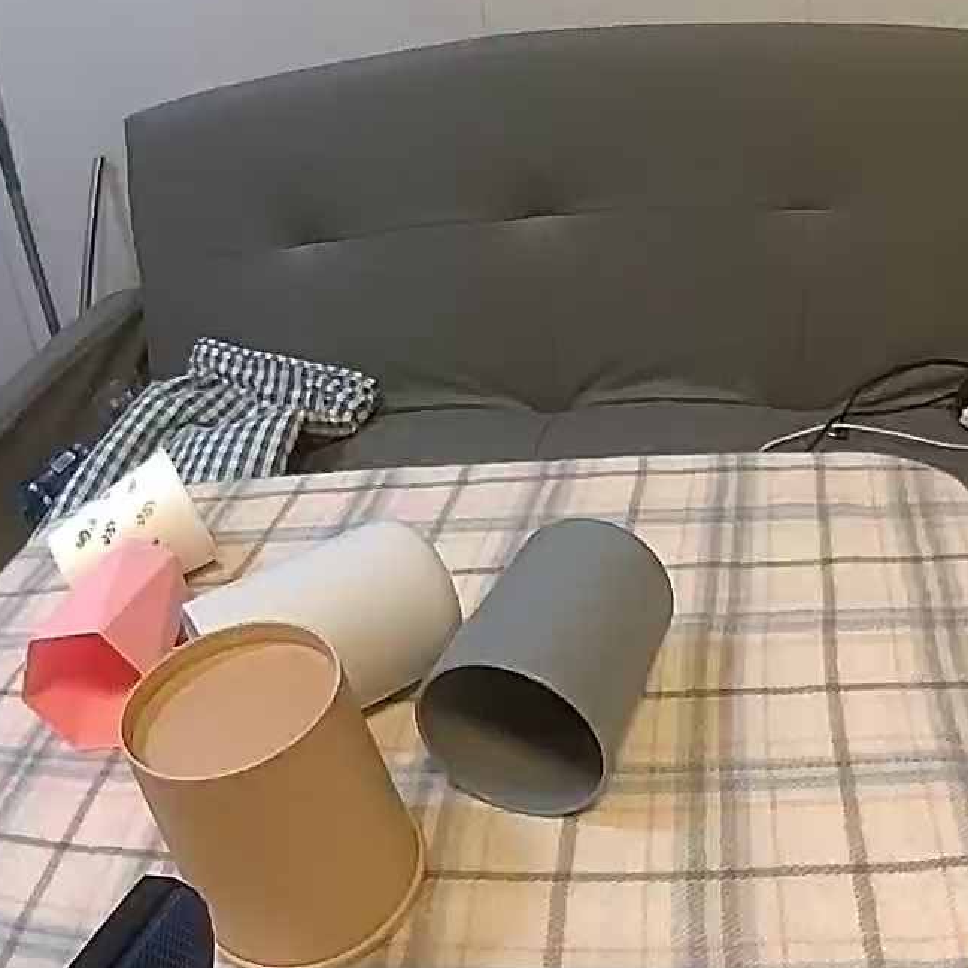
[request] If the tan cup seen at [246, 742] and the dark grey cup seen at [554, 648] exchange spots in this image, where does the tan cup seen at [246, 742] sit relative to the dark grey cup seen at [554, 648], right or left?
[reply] right
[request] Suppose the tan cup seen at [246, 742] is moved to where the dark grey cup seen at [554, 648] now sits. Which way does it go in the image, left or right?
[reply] right
